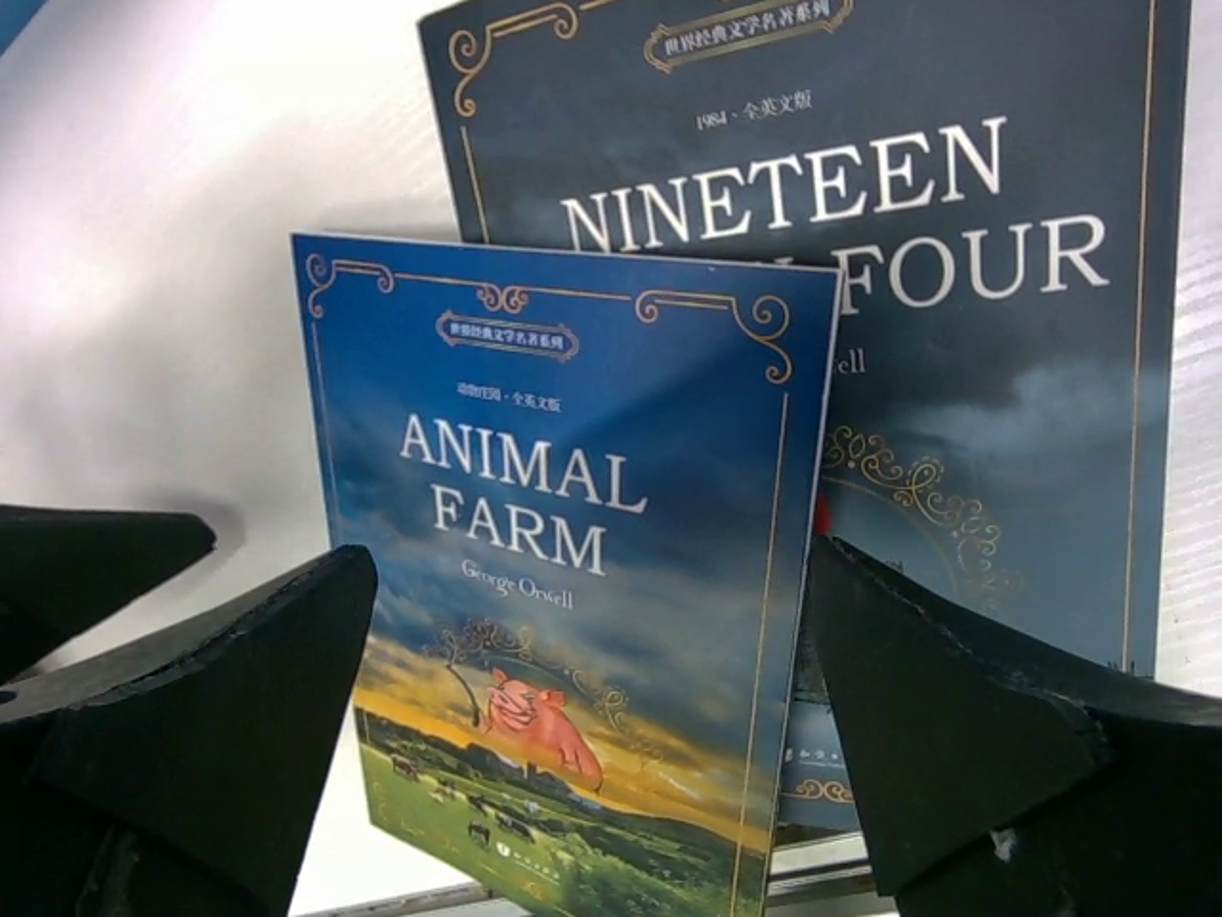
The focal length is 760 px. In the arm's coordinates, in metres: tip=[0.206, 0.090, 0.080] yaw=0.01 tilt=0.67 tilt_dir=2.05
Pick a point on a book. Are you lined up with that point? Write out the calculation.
Book: pixel (569, 440)
Where the gripper would land if it went straight down: (631, 516)
Error right in the image ≈ -0.015 m
Error up in the image ≈ 0.016 m
Image right, in the arm's axes = (cos(yaw), sin(yaw)) = (cos(0.01), sin(0.01)) = (1.000, 0.010)
Image up, in the arm's axes = (-sin(yaw), cos(yaw)) = (-0.010, 1.000)
Move = error right × image right + error up × image up = -0.015 × (1.000, 0.010) + 0.016 × (-0.010, 1.000) = (-0.015, 0.016) m
New position = tip + move = (0.206, 0.090) + (-0.015, 0.016) = (0.191, 0.106) m
Distance to move = √((-0.015)² + 0.016²) = 0.022 m
Lined up (within 0.02 m)? 0.022 ≥ 0.02, so no
